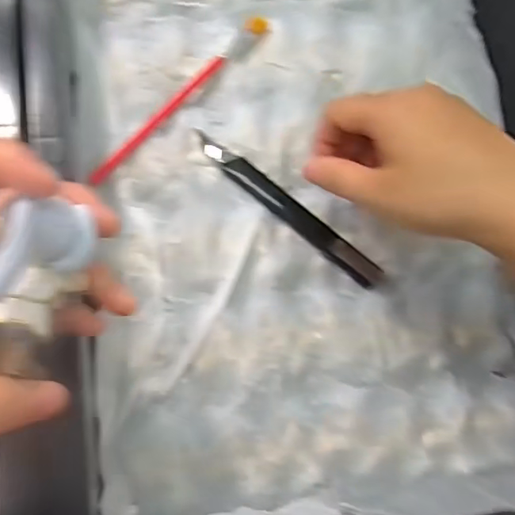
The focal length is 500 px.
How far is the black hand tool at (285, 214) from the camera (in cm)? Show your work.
Edge pixels: (198, 138), (380, 285)
Physical span parallel to the image plane ~ 14.8 cm
Span in pixels = sqrt((380 - 198)**2 + (285 - 138)**2) = 234 px
Distance = focal length * physical span / span in pixels = 500 * 14.8 / 234 = 31.6 cm
